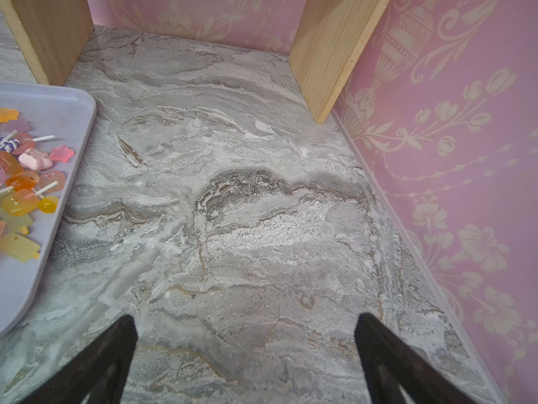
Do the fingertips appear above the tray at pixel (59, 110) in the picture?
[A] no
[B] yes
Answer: A
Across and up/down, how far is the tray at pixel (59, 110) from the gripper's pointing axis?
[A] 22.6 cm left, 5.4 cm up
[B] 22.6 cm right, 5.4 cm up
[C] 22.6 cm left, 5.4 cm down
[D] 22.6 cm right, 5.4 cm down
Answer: A
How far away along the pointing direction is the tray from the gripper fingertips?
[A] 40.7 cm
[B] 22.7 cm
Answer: B
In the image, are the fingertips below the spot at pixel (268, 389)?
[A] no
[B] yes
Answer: A
